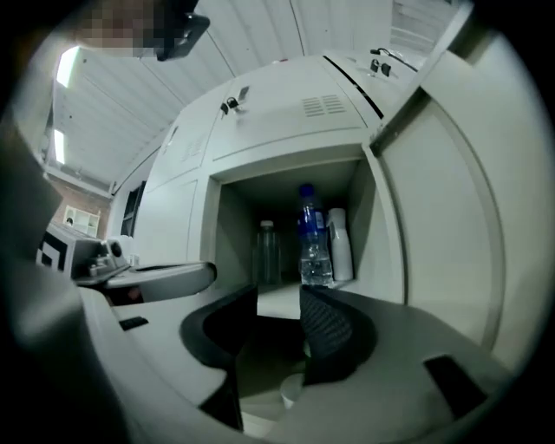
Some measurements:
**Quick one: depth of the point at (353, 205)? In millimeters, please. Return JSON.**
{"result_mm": 292}

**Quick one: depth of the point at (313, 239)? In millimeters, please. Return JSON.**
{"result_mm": 252}

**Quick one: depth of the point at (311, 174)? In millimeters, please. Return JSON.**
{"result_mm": 263}

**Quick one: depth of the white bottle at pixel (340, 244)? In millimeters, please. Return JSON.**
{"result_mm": 328}

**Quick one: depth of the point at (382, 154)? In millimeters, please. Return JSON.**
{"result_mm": 123}

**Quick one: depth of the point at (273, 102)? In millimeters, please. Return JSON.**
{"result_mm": 207}

